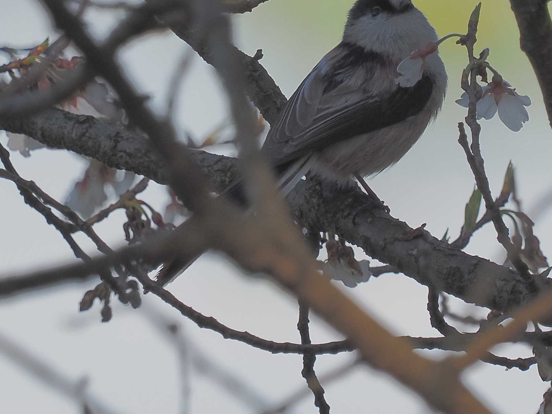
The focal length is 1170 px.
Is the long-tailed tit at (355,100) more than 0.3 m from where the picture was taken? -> Yes.
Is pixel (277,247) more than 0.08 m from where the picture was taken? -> Yes.
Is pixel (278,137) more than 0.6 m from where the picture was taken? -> No.
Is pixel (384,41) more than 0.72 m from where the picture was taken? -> No.
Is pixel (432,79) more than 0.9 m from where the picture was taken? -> No.
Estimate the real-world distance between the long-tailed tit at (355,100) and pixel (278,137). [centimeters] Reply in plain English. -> The distance separating the long-tailed tit at (355,100) and pixel (278,137) is roughly 3.2 cm.
